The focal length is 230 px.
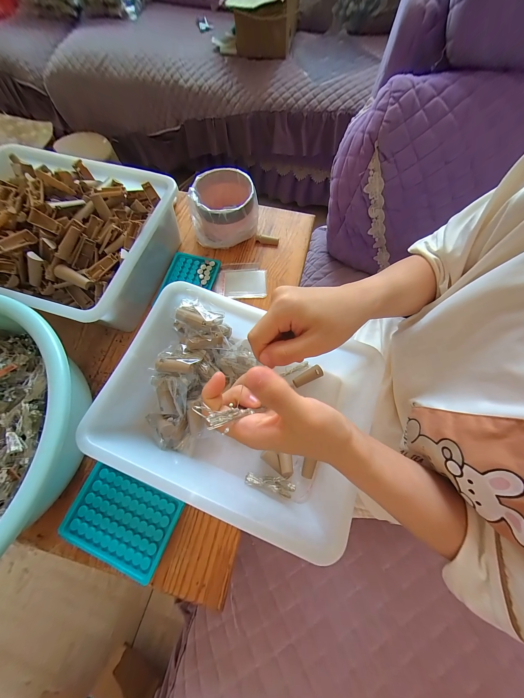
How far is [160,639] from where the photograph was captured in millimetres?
666

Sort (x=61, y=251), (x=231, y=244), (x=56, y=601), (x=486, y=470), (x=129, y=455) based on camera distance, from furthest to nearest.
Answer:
(x=56, y=601) > (x=231, y=244) > (x=61, y=251) > (x=129, y=455) > (x=486, y=470)

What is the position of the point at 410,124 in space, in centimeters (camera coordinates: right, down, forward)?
(21.9, -33.2, 33.4)

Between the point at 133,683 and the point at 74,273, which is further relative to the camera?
the point at 133,683

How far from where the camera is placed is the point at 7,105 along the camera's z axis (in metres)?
1.126

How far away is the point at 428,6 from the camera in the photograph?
31.9 cm

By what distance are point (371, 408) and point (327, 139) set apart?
3.272 feet

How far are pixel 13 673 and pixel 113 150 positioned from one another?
1802mm

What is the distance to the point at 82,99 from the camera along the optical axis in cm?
92.8

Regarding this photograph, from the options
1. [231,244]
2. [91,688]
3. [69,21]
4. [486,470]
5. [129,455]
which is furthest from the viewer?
[69,21]

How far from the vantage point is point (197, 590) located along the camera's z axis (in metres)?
0.299

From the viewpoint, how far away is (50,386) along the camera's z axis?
0.919 ft

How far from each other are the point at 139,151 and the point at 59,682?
1.883 m

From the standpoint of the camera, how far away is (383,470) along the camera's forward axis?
18.0 cm

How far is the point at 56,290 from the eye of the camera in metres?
0.353

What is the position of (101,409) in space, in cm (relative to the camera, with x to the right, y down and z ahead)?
(-20.1, 7.6, 28.4)

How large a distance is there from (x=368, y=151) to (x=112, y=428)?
574 mm

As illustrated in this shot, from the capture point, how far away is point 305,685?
318 mm

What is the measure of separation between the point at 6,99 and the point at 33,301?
1.651m

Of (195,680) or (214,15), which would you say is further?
(214,15)

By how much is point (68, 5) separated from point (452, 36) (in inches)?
67.12

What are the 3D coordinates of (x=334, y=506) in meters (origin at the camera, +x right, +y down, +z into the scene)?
(0.083, 0.178, 0.257)

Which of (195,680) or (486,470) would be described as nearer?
(486,470)
